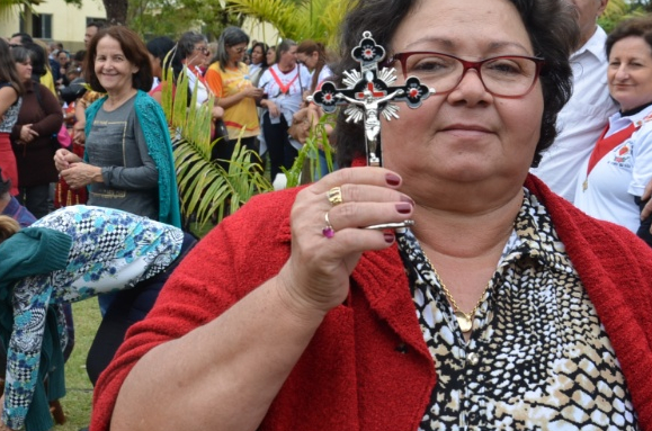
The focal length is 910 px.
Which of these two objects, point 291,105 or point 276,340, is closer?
point 276,340

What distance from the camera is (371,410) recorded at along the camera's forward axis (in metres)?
1.65

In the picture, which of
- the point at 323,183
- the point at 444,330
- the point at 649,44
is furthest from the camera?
the point at 649,44

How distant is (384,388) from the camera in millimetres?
1672

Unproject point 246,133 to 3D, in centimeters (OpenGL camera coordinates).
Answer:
(-95, 98, -1078)

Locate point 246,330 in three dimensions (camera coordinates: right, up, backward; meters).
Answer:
(-0.13, -0.18, -1.44)

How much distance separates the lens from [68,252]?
409 centimetres

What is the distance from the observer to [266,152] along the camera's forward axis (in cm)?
1239

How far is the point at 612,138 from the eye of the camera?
4.11m

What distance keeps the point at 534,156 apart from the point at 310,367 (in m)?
0.91

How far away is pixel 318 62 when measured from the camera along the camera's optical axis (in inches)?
401

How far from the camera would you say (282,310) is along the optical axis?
1424 millimetres

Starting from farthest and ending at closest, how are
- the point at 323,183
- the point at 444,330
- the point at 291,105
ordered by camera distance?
1. the point at 291,105
2. the point at 444,330
3. the point at 323,183

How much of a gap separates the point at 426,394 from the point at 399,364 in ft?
0.24

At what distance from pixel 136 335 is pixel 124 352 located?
36mm

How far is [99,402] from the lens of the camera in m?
1.63

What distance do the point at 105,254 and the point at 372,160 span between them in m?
2.97

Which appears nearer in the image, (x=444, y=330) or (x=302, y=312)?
(x=302, y=312)

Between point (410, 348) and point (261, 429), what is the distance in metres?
0.32

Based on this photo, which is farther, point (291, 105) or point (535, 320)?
point (291, 105)

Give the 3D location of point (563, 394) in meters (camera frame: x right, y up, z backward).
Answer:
(0.46, -0.35, -1.79)

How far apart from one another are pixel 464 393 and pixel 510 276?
313 mm

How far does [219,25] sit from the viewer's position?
22631 millimetres
